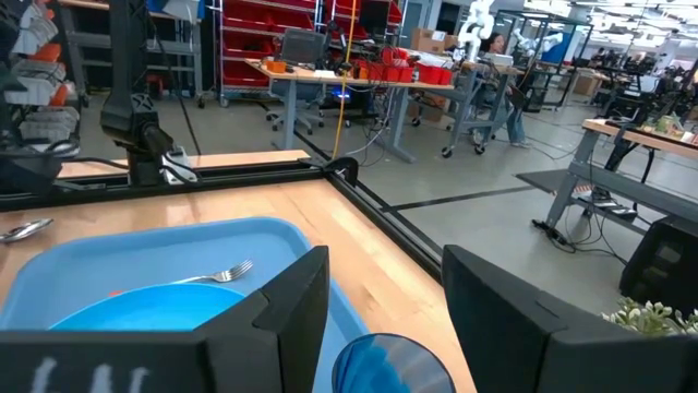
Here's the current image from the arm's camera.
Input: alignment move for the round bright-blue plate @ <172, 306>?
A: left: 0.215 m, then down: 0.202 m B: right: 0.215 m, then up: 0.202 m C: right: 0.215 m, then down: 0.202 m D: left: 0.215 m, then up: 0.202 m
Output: A
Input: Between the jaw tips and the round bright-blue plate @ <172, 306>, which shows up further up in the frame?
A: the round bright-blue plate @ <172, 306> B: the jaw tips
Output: B
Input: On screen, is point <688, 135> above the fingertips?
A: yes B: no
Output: A
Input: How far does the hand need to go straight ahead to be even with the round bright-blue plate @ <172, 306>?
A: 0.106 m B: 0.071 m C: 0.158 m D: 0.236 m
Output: D
